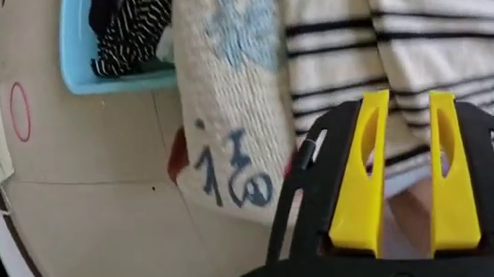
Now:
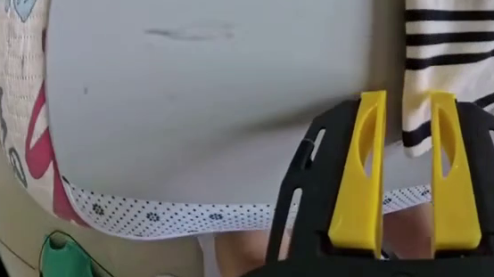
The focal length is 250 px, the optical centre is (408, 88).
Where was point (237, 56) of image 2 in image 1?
[459, 64]
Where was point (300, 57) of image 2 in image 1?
[481, 59]
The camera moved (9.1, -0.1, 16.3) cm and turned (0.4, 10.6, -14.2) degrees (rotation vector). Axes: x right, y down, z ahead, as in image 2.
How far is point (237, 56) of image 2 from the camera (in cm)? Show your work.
In image 1: (459, 64)
Lens distortion: too large to triangulate
Depth ≈ 10.2 cm
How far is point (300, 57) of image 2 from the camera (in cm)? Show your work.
In image 1: (481, 59)
Lens distortion: too large to triangulate
Depth ≈ 12.0 cm
